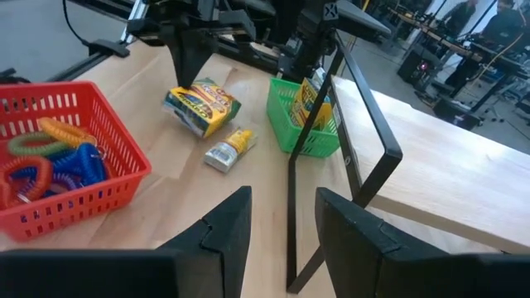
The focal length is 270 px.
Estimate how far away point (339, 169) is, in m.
0.447
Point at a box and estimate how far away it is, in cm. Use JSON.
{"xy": [203, 107], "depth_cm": 36.6}
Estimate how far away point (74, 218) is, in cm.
22.8
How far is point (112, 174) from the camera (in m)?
0.285
